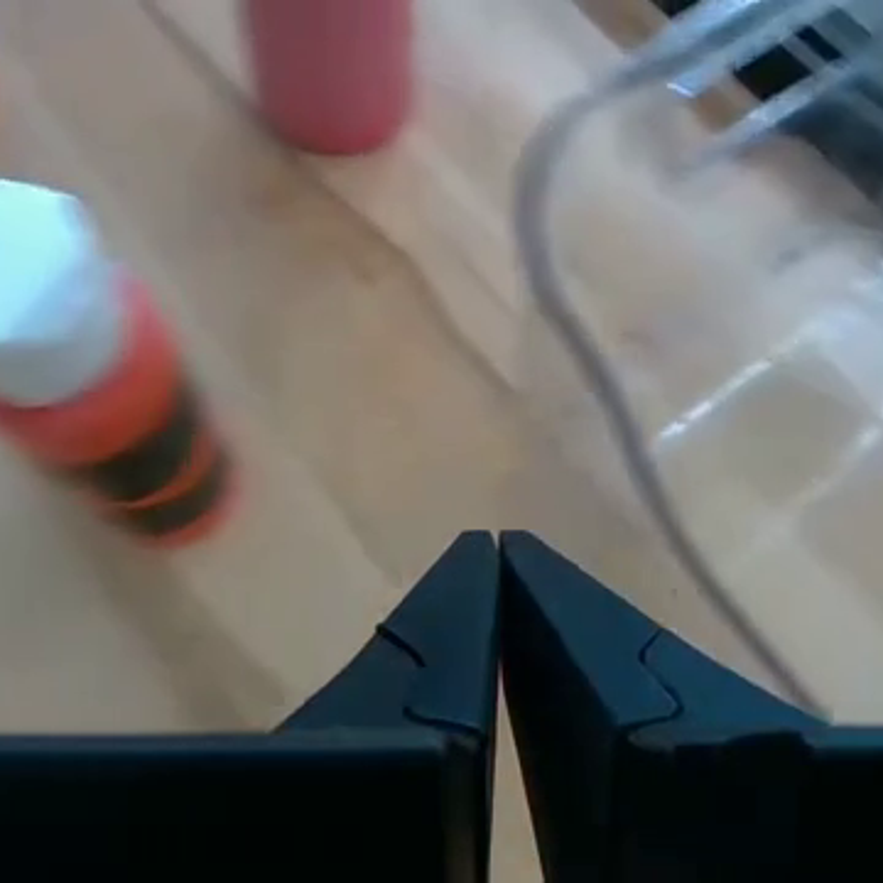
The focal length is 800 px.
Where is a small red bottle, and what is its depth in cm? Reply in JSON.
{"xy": [329, 45], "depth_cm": 20.5}
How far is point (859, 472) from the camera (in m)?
0.208
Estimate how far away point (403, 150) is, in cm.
24.1
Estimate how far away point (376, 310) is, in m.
0.221
